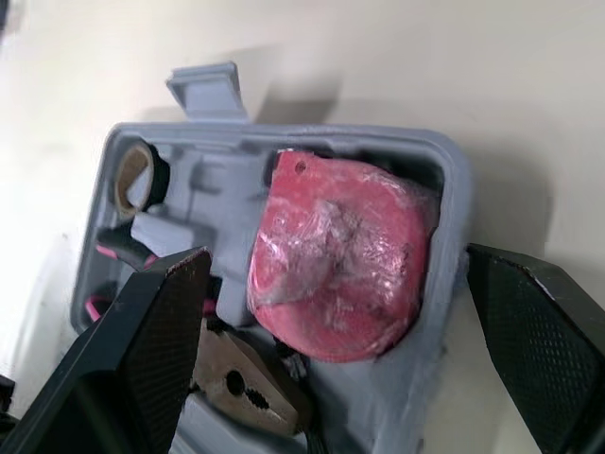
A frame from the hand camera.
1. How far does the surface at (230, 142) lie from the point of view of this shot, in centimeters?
I'd say 14.2cm.
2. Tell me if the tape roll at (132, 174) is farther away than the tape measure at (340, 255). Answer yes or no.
yes
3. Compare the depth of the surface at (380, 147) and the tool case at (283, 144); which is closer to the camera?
The surface at (380, 147), it seems.
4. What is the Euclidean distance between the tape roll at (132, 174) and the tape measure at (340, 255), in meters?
The distance is about 0.151m.
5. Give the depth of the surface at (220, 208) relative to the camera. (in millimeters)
It's roughly 152mm from the lens.
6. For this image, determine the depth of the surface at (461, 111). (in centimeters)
Close to 10.0cm.
